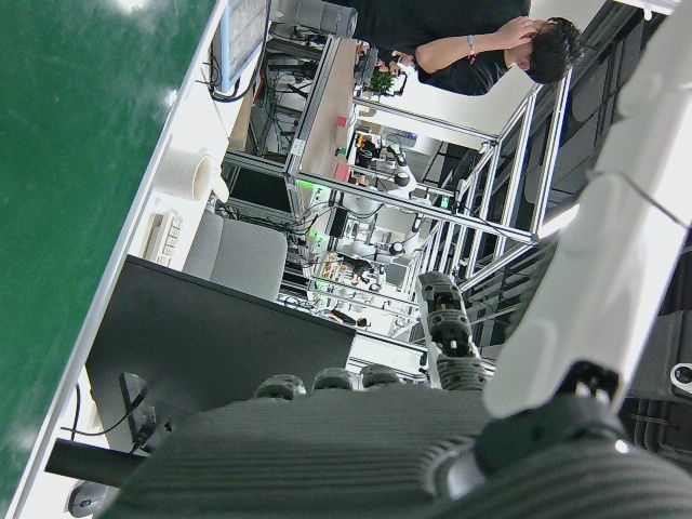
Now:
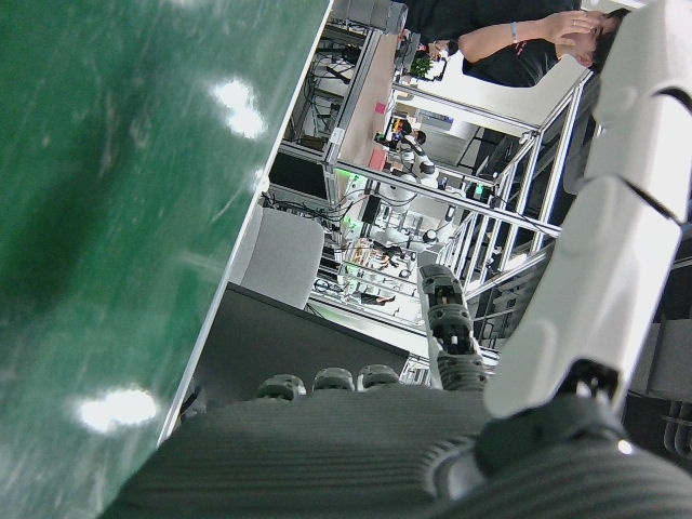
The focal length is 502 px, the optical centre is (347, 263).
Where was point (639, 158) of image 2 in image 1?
moved
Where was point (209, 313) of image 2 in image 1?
[112, 257]
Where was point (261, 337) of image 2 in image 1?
[204, 324]
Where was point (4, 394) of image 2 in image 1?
out of view
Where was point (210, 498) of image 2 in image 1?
on the gripper
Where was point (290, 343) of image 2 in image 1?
[234, 328]
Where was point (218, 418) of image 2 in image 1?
on the gripper
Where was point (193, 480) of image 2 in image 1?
on the gripper
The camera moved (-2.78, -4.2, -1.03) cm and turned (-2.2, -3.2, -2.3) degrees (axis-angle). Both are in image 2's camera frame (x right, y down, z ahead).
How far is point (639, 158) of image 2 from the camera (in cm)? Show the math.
Same point in image 1: it moved, so can't triangulate
Depth ≈ 7.8 cm
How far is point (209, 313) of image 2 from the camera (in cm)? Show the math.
Same point in image 1: (112, 257)
Lens distortion: small
Without the rotation = (112, 257) rotated by (2.2, 3.2, 2.3) degrees = (146, 229)
Disparity in y = 229 - 313 = -84 px
Pixels from centre = 229 - 263 = -34 px
Depth = (focal length * move down - pixels from centre * move ahead) / disparity = (502 * (-4.2) - (-34) * (-1.03)) / (-84) = (-2108.4 - 35.02) / (-84) = -2143.42 / (-84) = 25.5 cm
